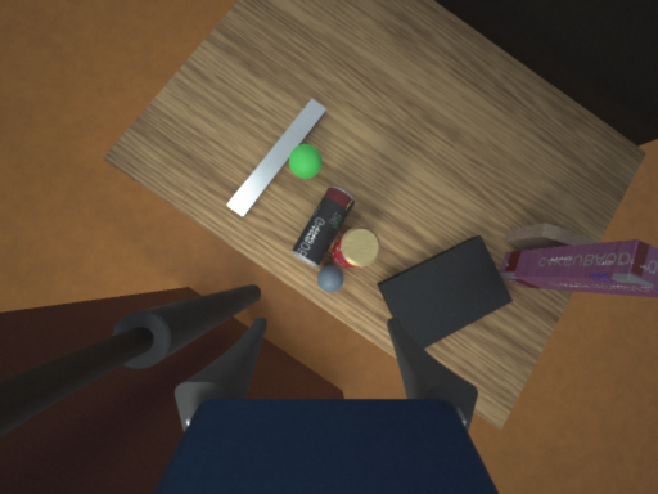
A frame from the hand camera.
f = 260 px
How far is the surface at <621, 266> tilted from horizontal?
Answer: 90 degrees
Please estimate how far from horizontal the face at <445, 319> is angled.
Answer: 0 degrees
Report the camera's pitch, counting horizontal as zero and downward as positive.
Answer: 83 degrees
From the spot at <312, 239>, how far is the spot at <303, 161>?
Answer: 5 inches
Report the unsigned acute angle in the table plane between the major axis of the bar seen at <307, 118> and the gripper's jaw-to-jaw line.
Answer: 55 degrees
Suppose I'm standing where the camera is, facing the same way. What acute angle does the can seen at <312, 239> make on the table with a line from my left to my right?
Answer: 60 degrees
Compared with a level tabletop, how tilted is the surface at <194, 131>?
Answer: 0 degrees
